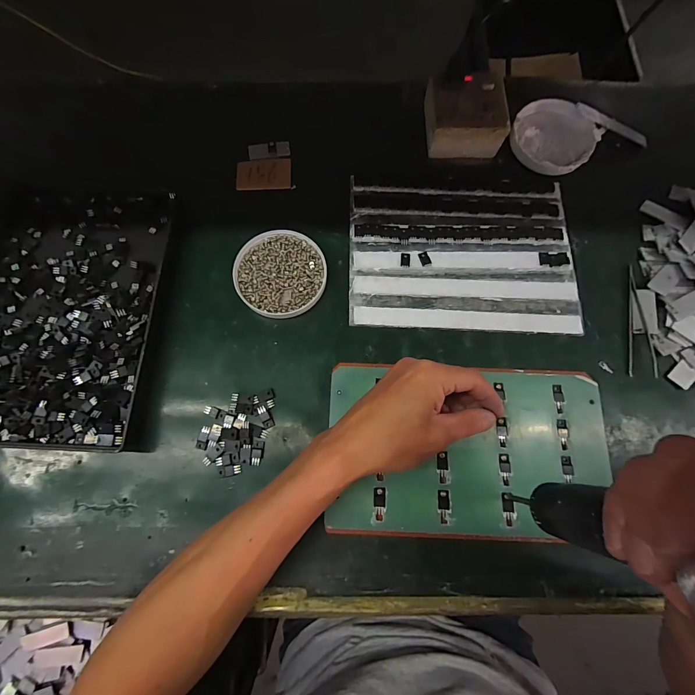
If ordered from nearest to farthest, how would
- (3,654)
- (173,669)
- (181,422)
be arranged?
(173,669) < (181,422) < (3,654)

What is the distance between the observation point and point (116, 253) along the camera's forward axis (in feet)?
1.23

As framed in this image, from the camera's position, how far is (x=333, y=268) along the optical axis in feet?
1.23

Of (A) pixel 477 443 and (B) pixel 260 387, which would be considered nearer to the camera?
(A) pixel 477 443

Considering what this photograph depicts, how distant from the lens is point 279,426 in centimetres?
32.9

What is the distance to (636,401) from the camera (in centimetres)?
33.9

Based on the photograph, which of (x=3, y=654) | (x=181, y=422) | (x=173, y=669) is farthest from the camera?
(x=3, y=654)

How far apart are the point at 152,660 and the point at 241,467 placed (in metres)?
0.14

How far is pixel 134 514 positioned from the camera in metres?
0.31

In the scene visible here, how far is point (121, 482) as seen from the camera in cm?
32.0

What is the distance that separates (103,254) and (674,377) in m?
0.62

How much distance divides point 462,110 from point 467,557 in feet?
1.54

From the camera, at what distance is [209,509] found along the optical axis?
311mm

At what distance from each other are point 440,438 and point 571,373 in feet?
0.57

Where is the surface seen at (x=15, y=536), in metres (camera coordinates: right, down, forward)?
(-0.301, 0.172, 0.304)

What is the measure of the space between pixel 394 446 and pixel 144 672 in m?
0.21

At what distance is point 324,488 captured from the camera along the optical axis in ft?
0.74

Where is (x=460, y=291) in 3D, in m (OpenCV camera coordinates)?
(0.123, -0.061, 0.365)

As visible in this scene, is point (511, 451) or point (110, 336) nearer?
point (511, 451)

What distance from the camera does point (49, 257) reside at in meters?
0.37

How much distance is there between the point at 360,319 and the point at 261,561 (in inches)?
8.99

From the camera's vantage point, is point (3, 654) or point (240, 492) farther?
point (3, 654)

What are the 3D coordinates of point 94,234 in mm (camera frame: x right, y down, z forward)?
(-287, -128, 381)
